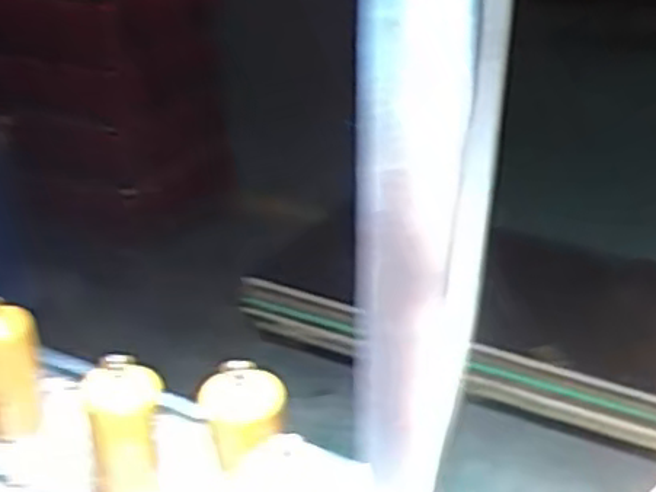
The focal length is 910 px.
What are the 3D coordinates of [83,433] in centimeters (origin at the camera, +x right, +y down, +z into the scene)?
(-32.3, 24.7, 119.3)

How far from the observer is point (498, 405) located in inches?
86.71

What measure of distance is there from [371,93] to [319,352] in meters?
1.830

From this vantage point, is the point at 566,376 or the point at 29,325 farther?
the point at 566,376

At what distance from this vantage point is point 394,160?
1.674 ft

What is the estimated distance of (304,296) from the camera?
2.246 meters

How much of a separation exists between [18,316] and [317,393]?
4.080 feet

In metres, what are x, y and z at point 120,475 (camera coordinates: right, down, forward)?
(-0.259, 0.285, 1.122)

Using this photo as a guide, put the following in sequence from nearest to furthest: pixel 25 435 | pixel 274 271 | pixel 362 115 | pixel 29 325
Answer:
pixel 362 115 < pixel 29 325 < pixel 25 435 < pixel 274 271

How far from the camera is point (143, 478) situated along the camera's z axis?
1133 millimetres

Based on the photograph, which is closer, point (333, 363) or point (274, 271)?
point (333, 363)

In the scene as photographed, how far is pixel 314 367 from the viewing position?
2.278m

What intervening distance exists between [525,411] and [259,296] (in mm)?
706

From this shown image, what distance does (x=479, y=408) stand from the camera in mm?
2211

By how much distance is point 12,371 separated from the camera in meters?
1.115

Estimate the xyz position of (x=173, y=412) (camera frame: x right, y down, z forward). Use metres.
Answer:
(-0.197, 0.213, 1.154)

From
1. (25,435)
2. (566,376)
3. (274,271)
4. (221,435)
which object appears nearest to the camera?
(221,435)

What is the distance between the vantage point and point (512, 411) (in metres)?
2.197

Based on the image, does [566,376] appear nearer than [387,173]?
No

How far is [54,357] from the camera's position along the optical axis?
4.043 feet

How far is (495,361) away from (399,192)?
5.573 ft

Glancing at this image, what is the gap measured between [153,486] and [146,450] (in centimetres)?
6.6

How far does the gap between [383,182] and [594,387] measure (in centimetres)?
177.2
